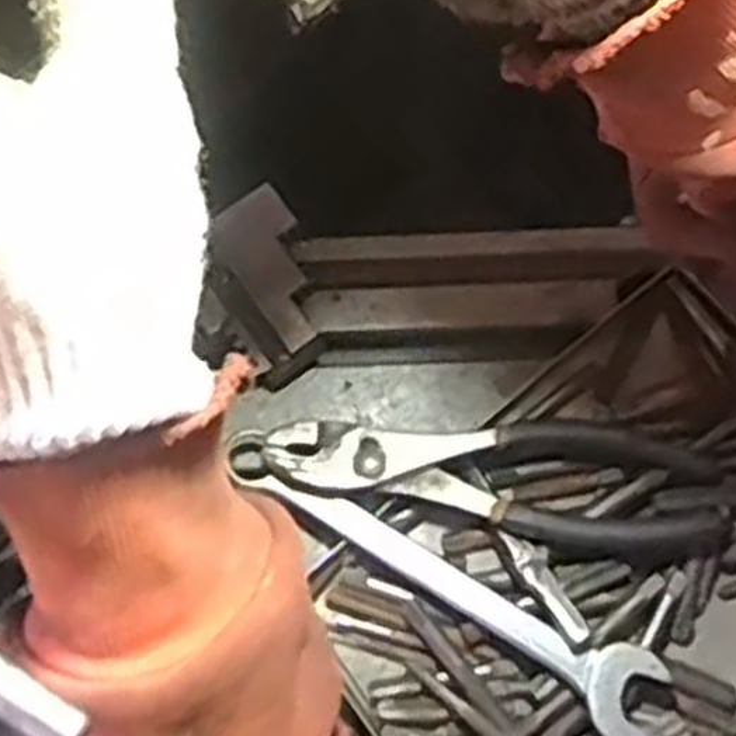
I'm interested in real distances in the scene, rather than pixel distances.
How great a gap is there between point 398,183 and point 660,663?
23.9 cm

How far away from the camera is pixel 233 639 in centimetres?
26.4

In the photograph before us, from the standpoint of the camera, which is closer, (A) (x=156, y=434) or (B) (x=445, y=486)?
(A) (x=156, y=434)

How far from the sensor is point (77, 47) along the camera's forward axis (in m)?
0.22

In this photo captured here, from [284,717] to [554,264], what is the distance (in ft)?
1.01

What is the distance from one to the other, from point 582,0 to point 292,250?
0.935 feet

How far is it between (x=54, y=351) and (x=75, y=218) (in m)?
0.03

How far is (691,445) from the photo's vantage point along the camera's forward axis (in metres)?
0.49

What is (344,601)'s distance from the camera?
49.8 centimetres

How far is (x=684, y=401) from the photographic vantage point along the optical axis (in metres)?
0.51

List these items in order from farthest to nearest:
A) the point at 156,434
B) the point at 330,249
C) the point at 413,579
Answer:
the point at 330,249 → the point at 413,579 → the point at 156,434

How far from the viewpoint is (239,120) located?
1.687 ft

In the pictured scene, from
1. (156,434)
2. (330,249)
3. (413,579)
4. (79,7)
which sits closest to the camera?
(79,7)

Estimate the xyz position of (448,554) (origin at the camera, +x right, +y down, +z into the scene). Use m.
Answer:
(0.035, 0.080, 0.508)

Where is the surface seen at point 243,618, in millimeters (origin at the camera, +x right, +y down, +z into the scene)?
(-30, 57, 269)

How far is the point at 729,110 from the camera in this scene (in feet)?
0.95

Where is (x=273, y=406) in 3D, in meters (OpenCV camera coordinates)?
(-0.045, 0.016, 0.521)

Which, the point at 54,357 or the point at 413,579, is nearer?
the point at 54,357

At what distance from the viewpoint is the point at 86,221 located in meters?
0.23

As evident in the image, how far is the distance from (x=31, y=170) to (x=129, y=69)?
0.03 meters

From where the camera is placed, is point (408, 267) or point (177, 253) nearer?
point (177, 253)

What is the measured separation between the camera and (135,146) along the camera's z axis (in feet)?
0.76

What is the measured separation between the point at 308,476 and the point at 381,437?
36mm
